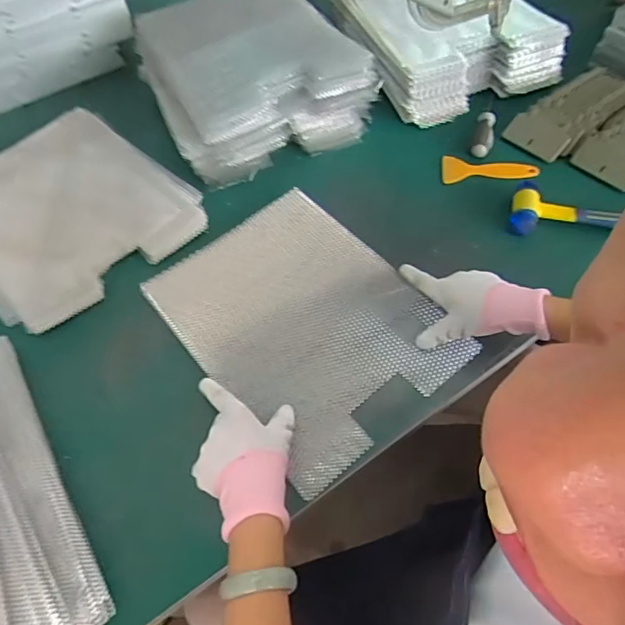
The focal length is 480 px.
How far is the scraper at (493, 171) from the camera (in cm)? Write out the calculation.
Edge pixels: (441, 169), (539, 169)
Physical size parallel to the image plane ≈ 13.9 cm
Size in the image = 539 − 441 = 98 px
Distance = focal length × physical size / size in the image = 480 × 13.9 / 98 = 68.1 cm
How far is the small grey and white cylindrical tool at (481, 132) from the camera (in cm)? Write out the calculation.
Edge pixels: (490, 111), (478, 158)
Physical size parallel to the image plane ≈ 7.0 cm
Size in the image = √((490 − 478)² + (158 − 111)²) = 49 px
Distance = focal length × physical size / size in the image = 480 × 7.0 / 49 = 68.6 cm
